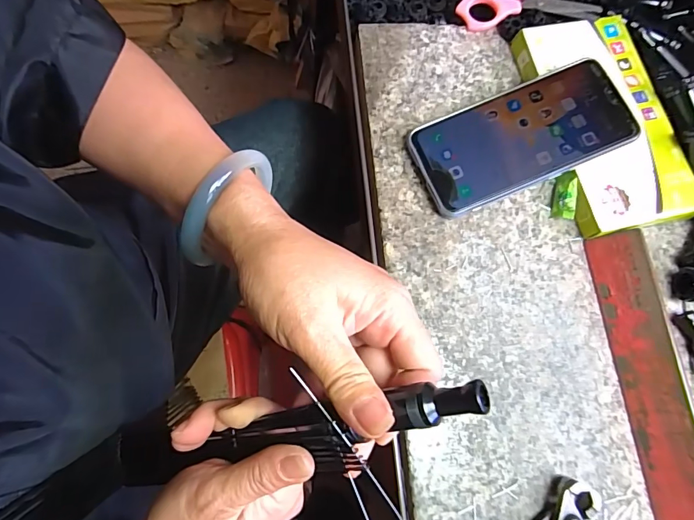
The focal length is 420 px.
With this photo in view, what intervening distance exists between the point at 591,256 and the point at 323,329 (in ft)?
0.791

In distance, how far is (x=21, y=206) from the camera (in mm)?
216

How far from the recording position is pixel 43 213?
22.6cm

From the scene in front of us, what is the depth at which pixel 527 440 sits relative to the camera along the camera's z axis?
0.279m

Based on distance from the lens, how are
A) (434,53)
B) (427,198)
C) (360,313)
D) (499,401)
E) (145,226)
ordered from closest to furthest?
(360,313), (499,401), (427,198), (434,53), (145,226)

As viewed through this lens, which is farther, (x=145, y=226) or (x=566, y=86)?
(x=145, y=226)

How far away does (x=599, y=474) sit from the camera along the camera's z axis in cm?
27.8

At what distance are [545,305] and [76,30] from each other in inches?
13.20

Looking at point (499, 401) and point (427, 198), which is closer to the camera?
point (499, 401)

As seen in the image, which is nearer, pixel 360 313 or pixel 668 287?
pixel 360 313

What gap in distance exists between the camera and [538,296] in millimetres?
305

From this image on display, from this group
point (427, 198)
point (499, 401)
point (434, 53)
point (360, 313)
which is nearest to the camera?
point (360, 313)

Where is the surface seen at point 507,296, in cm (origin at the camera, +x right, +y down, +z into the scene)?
(11.5, 2.7, 30.3)

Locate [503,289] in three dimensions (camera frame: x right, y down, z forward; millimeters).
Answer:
(113, 21, 304)

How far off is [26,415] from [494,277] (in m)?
0.286

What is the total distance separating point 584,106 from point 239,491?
339 millimetres

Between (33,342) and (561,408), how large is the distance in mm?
317

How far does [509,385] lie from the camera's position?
0.287 metres

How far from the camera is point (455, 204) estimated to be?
30.3 centimetres

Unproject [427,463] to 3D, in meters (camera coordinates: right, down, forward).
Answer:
(0.051, 0.130, 0.269)

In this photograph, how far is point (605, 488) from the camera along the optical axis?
276mm

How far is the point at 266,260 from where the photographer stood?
7.25 inches

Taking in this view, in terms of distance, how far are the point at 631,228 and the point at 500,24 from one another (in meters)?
0.200
